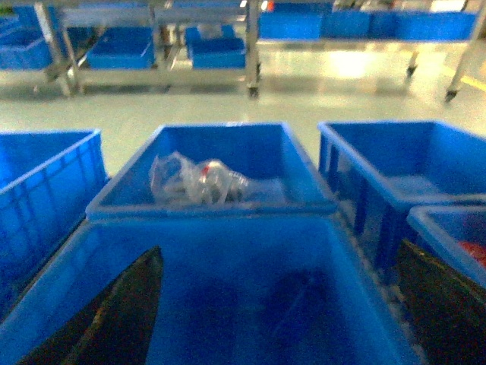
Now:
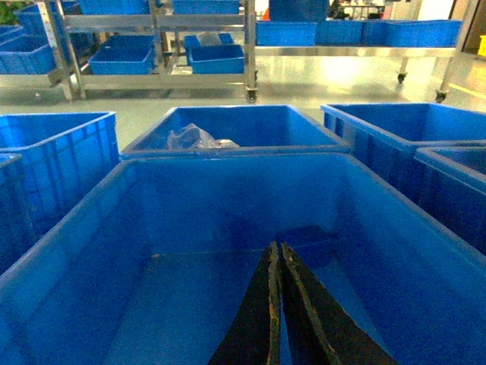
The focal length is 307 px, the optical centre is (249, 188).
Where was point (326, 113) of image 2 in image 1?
[323, 136]
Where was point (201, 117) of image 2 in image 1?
[190, 134]
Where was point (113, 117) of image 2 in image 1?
[98, 136]
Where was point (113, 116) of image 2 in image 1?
[98, 136]
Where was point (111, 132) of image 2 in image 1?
[96, 154]
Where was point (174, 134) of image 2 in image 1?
[158, 161]
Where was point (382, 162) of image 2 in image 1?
[375, 207]
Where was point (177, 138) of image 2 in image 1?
[161, 166]
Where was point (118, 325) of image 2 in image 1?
out of view
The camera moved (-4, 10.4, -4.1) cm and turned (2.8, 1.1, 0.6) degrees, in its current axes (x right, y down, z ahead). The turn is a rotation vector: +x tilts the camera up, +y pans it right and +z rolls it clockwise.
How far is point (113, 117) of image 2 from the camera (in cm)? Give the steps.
Same point in image 1: (98, 136)
Lens distortion: small
With the camera's turn undone = (98, 136) rotated by (-2.8, -1.1, -0.6) degrees = (91, 153)
Shift in y = 153 - 117 = 36 px
Pixels from centre = 153 - 188 = -35 px
Depth = (focal length × move down - pixels from centre × move ahead) / shift = (307 × 10.4 - (-35) × (-4.1)) / 36 = (3192.8 - 143.5) / 36 = 3049.3 / 36 = 84.7 cm
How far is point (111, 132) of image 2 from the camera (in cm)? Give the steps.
Same point in image 1: (96, 154)
Lens distortion: small
With the camera's turn undone = (96, 154) rotated by (-2.8, -1.1, -0.6) degrees = (89, 170)
Shift in y = 170 - 132 = 38 px
Pixels from centre = 170 - 188 = -18 px
Depth = (focal length × move down - pixels from centre × move ahead) / shift = (307 × 10.4 - (-18) × (-4.1)) / 38 = (3192.8 - 73.8) / 38 = 3119 / 38 = 82.1 cm
